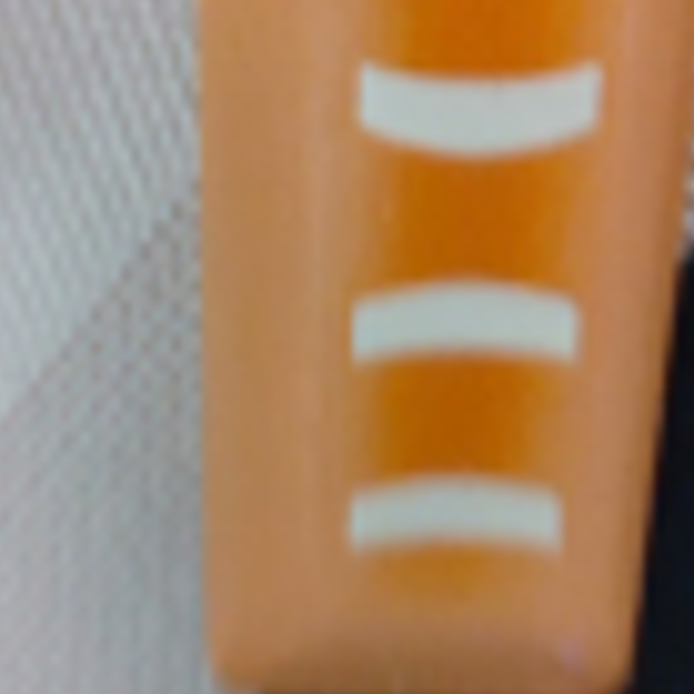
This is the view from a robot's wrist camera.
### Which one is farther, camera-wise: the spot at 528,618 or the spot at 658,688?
the spot at 658,688

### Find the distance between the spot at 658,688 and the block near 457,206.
about 7.1 centimeters

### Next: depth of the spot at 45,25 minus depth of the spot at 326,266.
about 2.3 centimeters

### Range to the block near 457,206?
about 11.8 centimeters

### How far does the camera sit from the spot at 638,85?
about 11.5 centimeters

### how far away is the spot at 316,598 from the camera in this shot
about 13.0 centimeters

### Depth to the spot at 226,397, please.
about 12.9 centimeters

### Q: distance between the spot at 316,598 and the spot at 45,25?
about 6.0 centimeters

